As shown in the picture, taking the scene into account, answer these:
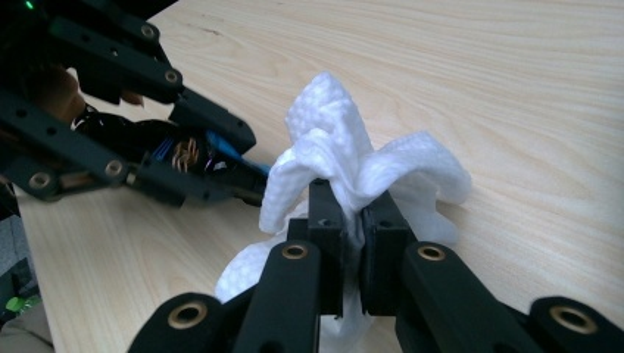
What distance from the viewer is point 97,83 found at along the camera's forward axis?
0.510ft

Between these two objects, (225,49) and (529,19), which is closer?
(529,19)

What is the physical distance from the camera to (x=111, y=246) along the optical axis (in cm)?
21.4

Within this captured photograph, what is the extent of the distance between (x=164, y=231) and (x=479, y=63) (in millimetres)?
246

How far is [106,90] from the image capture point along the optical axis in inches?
6.26

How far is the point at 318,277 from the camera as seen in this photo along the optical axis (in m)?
0.061

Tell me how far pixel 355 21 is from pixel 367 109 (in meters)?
0.137

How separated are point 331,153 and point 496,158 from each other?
0.127m

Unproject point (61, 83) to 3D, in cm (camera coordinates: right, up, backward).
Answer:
(-12.4, 4.6, -15.6)

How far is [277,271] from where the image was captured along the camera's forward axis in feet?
0.205

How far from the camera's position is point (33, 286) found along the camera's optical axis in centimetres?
112.7

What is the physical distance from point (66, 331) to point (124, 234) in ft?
0.203

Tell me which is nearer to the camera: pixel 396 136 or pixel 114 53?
pixel 114 53

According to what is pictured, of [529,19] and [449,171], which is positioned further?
[529,19]

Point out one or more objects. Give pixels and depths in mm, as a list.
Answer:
- crumpled white wipe (353, 168): 93 mm

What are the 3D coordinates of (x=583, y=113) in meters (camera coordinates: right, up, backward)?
(0.151, 0.035, -0.176)

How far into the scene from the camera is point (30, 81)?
0.485ft

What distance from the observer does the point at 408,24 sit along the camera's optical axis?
11.21 inches
